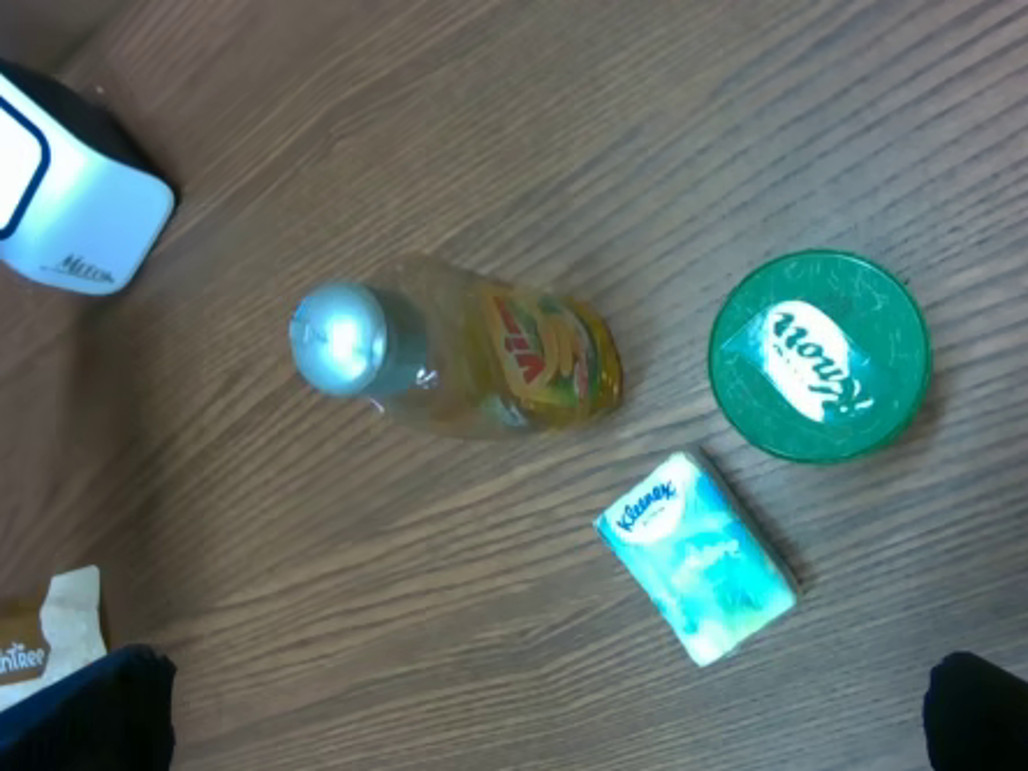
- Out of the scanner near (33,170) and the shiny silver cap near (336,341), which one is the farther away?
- The scanner
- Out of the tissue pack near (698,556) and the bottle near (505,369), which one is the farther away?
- The tissue pack
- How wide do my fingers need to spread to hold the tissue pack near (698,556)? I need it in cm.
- 5.1 centimetres
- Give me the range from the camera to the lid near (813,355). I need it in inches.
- 8.8 inches
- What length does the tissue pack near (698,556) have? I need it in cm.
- 7.3 centimetres
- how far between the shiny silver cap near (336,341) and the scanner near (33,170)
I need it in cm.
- 32.7 centimetres
